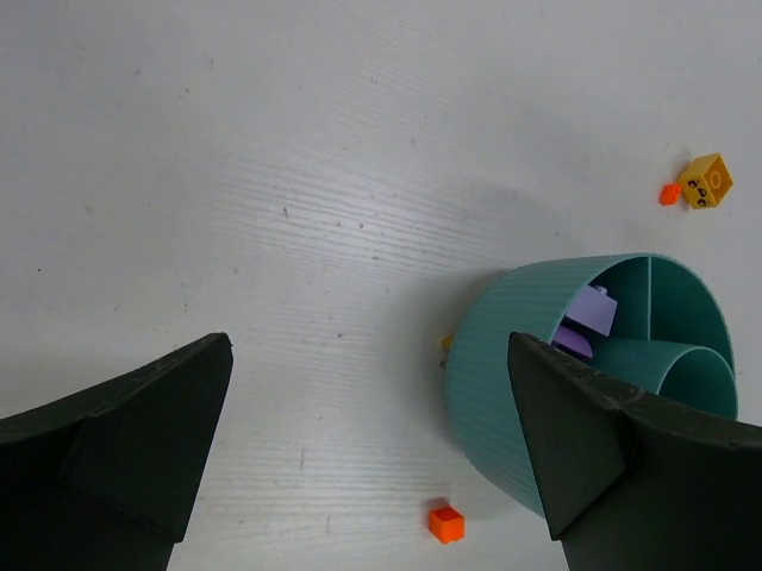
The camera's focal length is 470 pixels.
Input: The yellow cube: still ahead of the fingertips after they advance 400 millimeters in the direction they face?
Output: no
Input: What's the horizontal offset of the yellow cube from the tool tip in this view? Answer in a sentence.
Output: Measured left/right from the fingertips, the yellow cube sits 260 millimeters right.
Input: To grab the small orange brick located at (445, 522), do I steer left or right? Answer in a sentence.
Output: To line up with the small orange brick located at (445, 522), the gripper must shift right.
